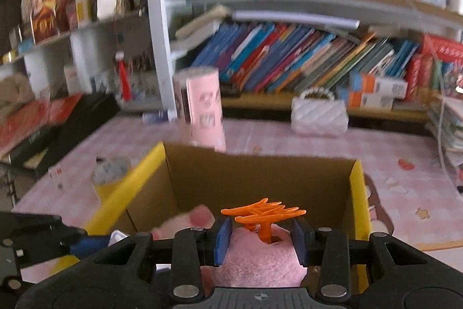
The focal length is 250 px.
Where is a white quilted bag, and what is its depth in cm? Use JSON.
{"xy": [315, 116], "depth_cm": 51.8}
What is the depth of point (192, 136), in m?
0.434
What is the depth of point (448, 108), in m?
0.400
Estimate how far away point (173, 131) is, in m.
0.577
